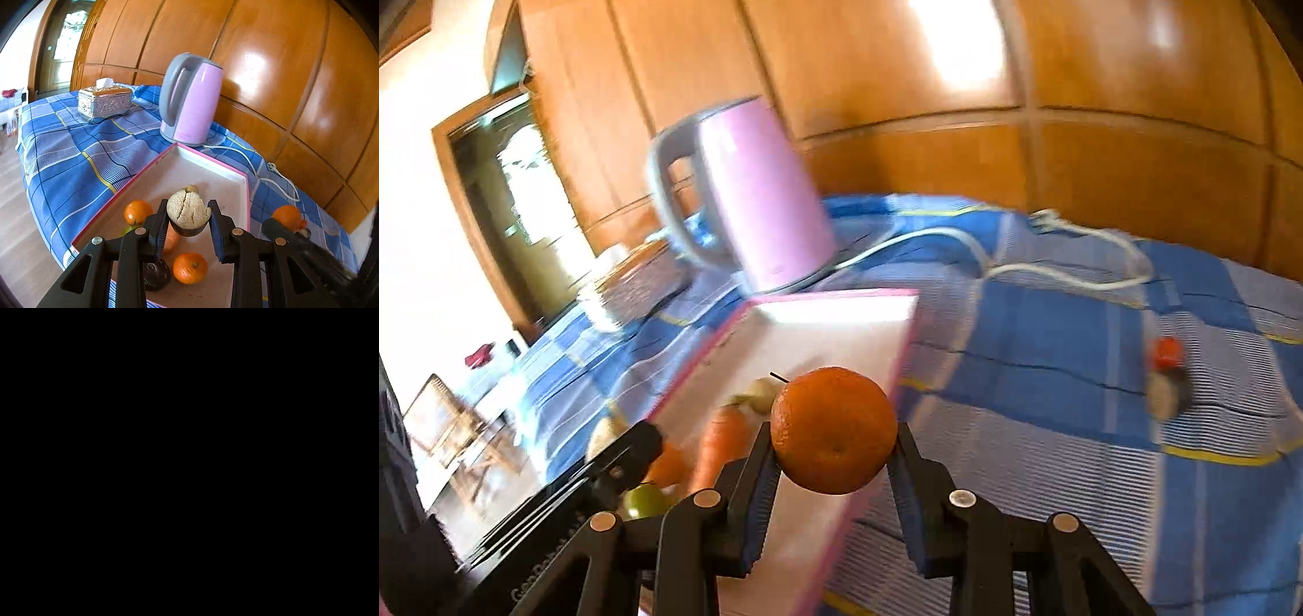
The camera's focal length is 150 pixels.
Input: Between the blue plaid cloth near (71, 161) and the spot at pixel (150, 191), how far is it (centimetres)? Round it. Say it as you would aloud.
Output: Seventeen centimetres
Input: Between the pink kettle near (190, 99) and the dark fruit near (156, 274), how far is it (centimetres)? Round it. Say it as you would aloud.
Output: Thirty-four centimetres
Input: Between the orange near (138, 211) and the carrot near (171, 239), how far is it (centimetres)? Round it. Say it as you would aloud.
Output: Five centimetres
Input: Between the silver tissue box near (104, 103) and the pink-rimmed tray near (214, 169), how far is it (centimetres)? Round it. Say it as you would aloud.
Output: Thirty-seven centimetres
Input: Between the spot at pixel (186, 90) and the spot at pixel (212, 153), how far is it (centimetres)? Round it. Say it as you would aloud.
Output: Nineteen centimetres
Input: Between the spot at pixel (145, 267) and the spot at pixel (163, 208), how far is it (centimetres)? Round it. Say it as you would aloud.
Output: Eight centimetres
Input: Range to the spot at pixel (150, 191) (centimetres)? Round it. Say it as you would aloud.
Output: Twenty-three centimetres
